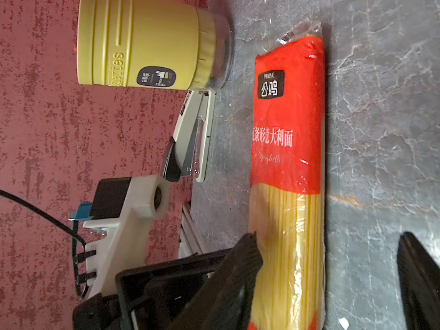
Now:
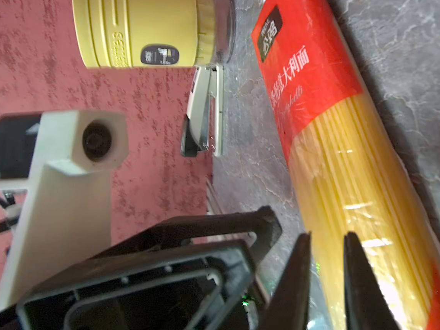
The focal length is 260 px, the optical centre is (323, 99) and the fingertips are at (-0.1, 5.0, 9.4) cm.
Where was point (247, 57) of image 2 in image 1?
[244, 85]
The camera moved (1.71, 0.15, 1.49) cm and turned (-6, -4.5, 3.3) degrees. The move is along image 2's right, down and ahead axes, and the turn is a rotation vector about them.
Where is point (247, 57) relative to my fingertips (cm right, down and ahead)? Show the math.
In image 1: (244, 85)
Lens distortion: small
Without the rotation = (244, 85) rotated by (6, 4.5, -3.3) degrees = (264, 62)
Parallax in x = 264 - 247 = 17 px
Pixels from centre = 264 - 323 = -59 px
Depth = (focal length × move right - pixels from centre × move ahead) / parallax = (260 × 1.71 - (-59) × 1.49) / 17 = (444.6 - (-87.91)) / 17 = 532.51 / 17 = 31.3 cm
Right of the camera ≈ -9.2 cm
Down from the camera ≈ -4.7 cm
From the fingertips = (right, down, depth) - fingertips = (-9.2, -4.7, 31.3) - (-0.1, 5.0, 9.4) = (-9.1, -9.7, 21.9) cm
Between the fingers? no
